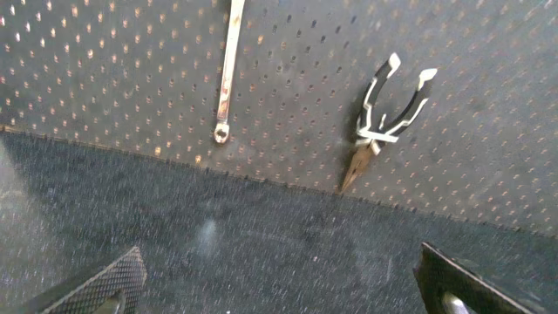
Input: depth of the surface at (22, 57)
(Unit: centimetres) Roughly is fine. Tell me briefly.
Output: In camera coordinates, the surface at (22, 57) has a depth of 32 cm.
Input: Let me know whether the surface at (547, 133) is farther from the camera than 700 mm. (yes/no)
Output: no
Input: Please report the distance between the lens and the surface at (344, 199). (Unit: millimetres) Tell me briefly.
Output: Seen from the camera, the surface at (344, 199) lies at a depth of 378 mm.
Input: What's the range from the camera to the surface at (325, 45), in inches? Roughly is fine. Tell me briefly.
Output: The z-distance from the camera to the surface at (325, 45) is 12 in.
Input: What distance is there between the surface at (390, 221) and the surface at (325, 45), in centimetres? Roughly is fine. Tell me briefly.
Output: The real-world distance between the surface at (390, 221) and the surface at (325, 45) is approximately 23 cm.
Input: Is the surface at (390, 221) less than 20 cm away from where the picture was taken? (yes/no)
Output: no
